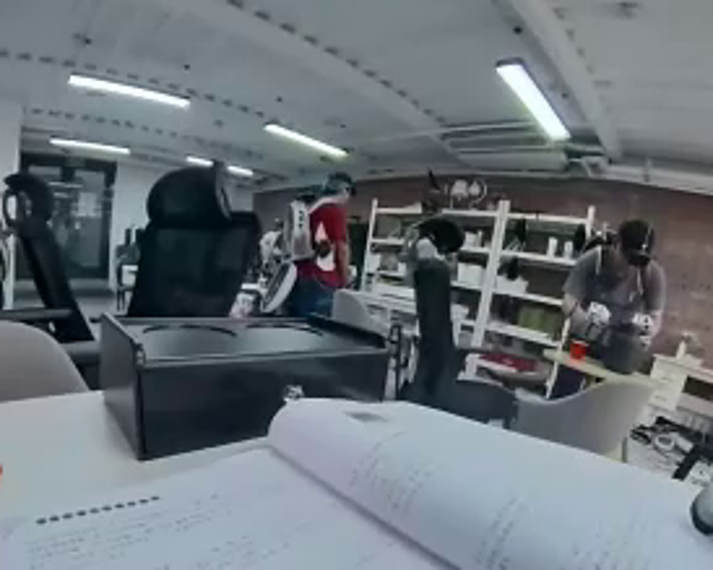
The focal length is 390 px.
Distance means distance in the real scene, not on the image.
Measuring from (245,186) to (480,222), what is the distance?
3305 mm

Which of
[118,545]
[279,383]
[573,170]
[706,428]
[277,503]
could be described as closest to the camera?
[118,545]

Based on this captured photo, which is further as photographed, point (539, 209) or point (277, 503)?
point (539, 209)

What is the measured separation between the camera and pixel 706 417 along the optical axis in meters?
2.787

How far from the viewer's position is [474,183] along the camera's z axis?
4519mm

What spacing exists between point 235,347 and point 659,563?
0.994 ft

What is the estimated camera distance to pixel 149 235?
1094mm

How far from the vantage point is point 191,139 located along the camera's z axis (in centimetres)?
540.3

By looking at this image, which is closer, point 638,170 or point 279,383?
point 279,383

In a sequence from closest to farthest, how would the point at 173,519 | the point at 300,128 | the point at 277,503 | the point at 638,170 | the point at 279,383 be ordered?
1. the point at 173,519
2. the point at 277,503
3. the point at 279,383
4. the point at 638,170
5. the point at 300,128

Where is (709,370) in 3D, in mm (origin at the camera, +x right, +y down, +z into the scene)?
(3314, 583, 2861)

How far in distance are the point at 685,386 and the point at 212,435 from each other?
431.4cm

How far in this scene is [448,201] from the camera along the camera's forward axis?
4.813m

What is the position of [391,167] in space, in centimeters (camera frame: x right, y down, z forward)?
(45.3, -157.5, 540.3)

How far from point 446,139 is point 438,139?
0.087 metres

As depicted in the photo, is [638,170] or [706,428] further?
[638,170]

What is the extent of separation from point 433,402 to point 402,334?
1.103 meters

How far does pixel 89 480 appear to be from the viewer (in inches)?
7.56

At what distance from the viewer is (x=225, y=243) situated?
966 millimetres

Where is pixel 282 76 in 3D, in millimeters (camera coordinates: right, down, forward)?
(-720, -2063, 3875)

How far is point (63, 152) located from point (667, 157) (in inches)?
285.27

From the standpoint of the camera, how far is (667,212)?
11.459 feet

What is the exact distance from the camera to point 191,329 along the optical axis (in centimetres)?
34.9
